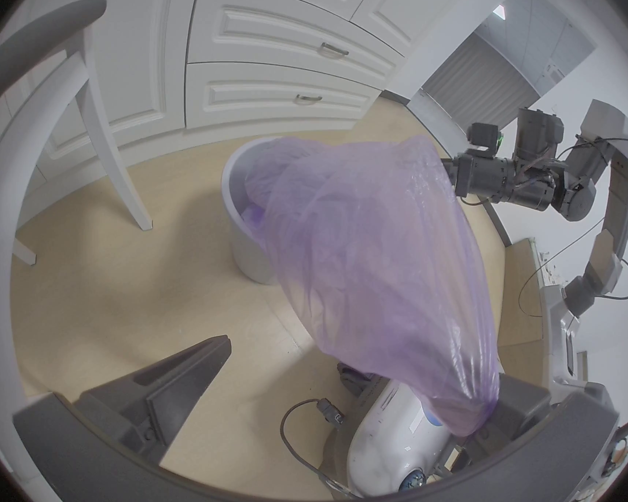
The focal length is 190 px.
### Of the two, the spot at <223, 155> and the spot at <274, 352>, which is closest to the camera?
the spot at <274, 352>

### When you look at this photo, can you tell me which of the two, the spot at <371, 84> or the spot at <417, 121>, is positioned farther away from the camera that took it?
the spot at <417, 121>

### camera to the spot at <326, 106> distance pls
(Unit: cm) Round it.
62 cm

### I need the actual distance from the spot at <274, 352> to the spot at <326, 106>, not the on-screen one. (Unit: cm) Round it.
83 cm

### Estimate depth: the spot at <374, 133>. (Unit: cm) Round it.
100 cm

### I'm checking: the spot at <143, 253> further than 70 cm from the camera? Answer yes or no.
no

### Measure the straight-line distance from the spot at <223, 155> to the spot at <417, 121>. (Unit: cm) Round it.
215 cm

